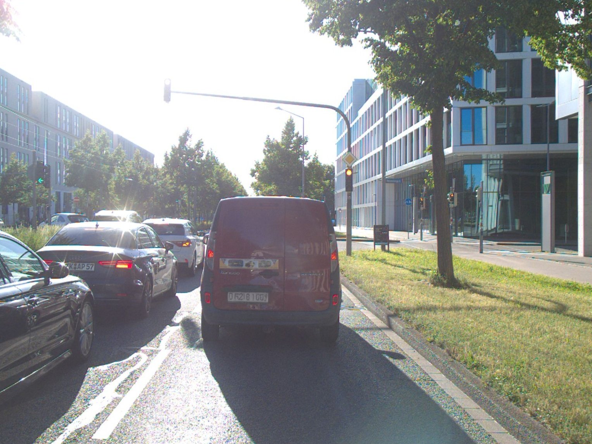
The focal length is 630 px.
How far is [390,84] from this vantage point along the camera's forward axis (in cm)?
1427

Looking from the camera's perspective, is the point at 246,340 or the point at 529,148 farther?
the point at 529,148

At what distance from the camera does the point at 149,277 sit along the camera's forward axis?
960 centimetres

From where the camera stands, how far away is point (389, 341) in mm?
8164

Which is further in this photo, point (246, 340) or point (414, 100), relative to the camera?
point (414, 100)

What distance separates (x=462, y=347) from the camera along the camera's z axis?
22.5 feet

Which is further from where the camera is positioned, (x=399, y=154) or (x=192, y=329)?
(x=399, y=154)

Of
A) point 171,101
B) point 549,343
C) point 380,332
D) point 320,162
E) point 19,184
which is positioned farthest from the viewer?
point 19,184

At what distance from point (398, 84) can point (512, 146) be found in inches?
1483

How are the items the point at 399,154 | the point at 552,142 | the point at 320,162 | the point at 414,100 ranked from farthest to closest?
the point at 399,154
the point at 320,162
the point at 552,142
the point at 414,100

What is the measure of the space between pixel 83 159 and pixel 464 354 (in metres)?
65.9

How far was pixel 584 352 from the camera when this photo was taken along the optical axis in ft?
22.8

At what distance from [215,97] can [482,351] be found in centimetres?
1837

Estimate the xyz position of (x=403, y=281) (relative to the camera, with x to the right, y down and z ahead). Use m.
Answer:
(2.39, 1.26, 14.05)

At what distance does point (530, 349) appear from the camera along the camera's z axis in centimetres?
697

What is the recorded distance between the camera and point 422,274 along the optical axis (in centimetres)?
1628

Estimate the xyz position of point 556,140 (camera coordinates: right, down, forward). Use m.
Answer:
(20.11, -6.02, 48.65)

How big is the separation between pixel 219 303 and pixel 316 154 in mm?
63076

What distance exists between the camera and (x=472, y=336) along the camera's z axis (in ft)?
24.9

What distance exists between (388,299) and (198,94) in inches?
578

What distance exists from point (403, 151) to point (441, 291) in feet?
188

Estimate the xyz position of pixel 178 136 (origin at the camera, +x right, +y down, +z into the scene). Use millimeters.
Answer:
(-12933, -8979, 68823)

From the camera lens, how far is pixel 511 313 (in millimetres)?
9699
